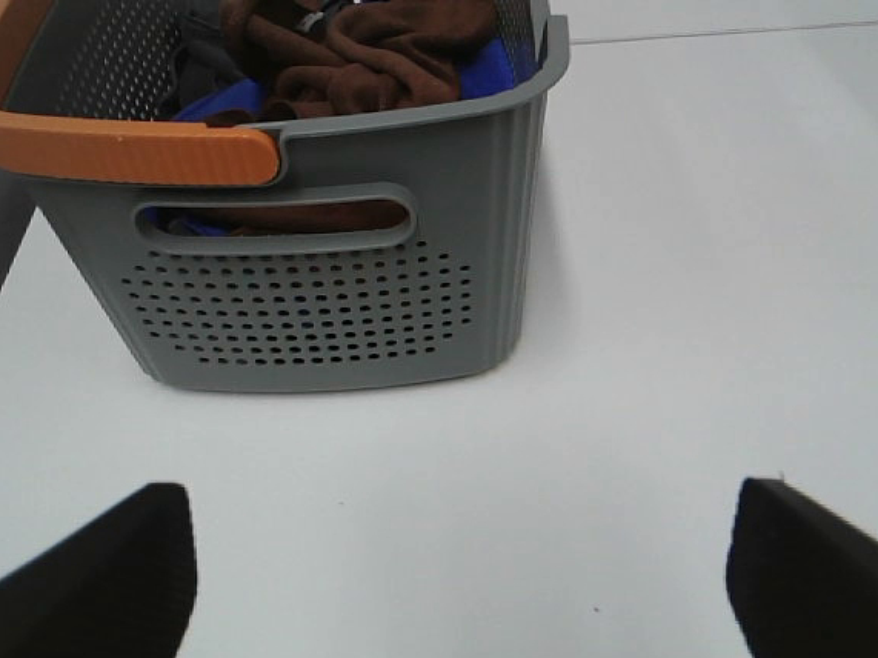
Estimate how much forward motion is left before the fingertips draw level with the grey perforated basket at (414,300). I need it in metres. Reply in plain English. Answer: The forward offset of the grey perforated basket at (414,300) from the gripper's fingertips along the approach axis is 0.265 metres.
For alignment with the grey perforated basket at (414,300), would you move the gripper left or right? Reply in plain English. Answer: To line up with the grey perforated basket at (414,300), the gripper must shift left.
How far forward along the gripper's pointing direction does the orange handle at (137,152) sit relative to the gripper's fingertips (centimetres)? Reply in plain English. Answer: The approach-axis offset between the TCP and the orange handle at (137,152) is 20.5 centimetres.
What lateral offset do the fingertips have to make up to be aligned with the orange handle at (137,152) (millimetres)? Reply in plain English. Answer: To line the gripper up with the orange handle at (137,152), it needs to move 123 millimetres left.
